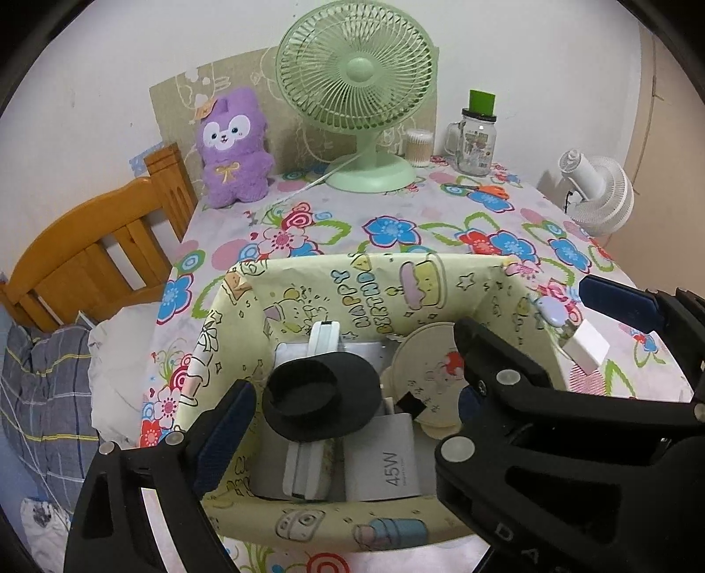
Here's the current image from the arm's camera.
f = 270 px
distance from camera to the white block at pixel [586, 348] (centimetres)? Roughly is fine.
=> Somewhere near 19 cm.
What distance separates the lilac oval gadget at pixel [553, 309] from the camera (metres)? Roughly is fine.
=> 0.24 m, roughly.
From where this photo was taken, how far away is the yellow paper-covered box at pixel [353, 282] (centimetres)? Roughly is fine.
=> Roughly 18 cm.
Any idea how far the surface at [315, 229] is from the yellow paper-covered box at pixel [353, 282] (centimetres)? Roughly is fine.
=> Approximately 21 cm.
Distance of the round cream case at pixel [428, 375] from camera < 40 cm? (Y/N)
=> Y.
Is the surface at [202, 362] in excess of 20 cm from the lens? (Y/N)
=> N.
